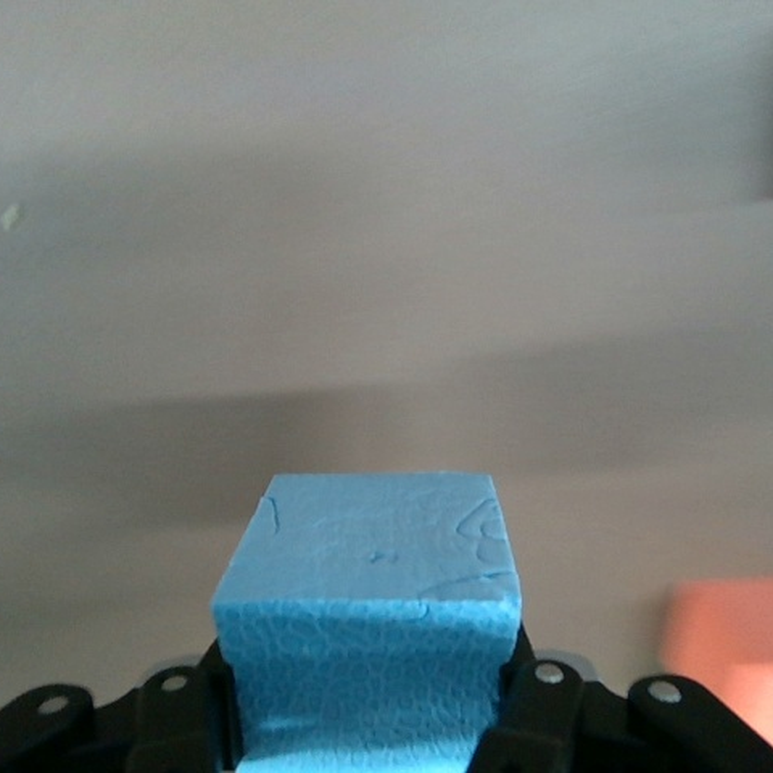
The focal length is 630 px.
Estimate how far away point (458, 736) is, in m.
0.13
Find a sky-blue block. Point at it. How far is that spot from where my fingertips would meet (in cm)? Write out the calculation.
Where the fingertips would meet: at (378, 615), depth: about 16.4 cm
Sky-blue block: at (367, 604), depth: about 11.9 cm
Forward = object depth - fingertip depth = 11.9 - 16.4 = -4.5 cm
Right of the fingertips: about 0.1 cm
Down from the fingertips: about -1.9 cm
Straight-line distance = sqrt(forward^2 + right^2 + down^2) = sqrt((-4.5)^2 + 0.1^2 + (-1.9)^2) = 4.9 cm
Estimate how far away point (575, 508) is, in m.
0.31
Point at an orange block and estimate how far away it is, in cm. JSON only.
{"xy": [764, 643], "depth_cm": 30.0}
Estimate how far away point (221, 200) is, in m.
0.24
